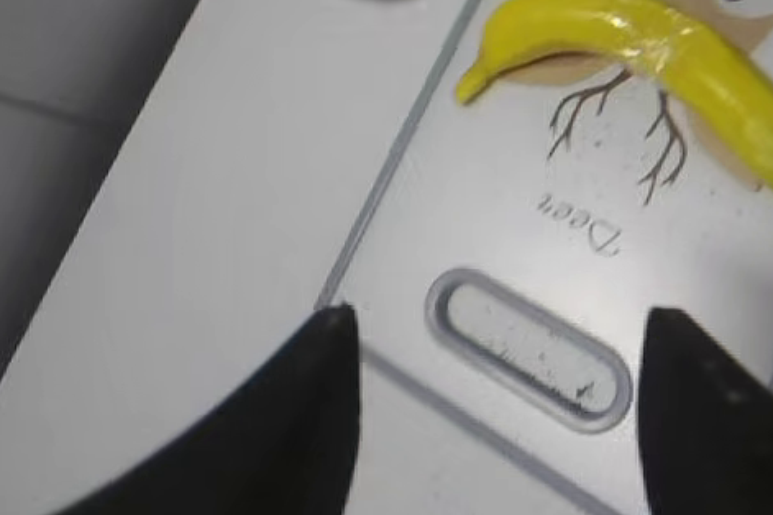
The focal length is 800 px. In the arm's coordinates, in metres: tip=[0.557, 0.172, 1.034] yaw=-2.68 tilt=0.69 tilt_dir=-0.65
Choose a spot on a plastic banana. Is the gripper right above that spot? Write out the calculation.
Plastic banana: pixel (598, 15)
Where the gripper would land: (691, 365)
Gap right in the image ≈ -0.029 m
Gap up in the image ≈ 0.155 m
Image right, in the arm's axes = (cos(yaw), sin(yaw)) = (cos(-2.68), sin(-2.68)) = (-0.895, -0.445)
Image up, in the arm's axes = (-sin(yaw), cos(yaw)) = (0.445, -0.895)
Move = gap right * image right + gap up * image up = -0.029 * (-0.895, -0.445) + 0.155 * (0.445, -0.895) = (0.095, -0.126) m
Target = tip + move = (0.557, 0.172) + (0.095, -0.126) = (0.652, 0.046) m
Length of the move = sqrt(0.095^2 + (-0.126)^2) = 0.158 m
Lined up (within 0.02 m)? 0.158 >= 0.02, so no
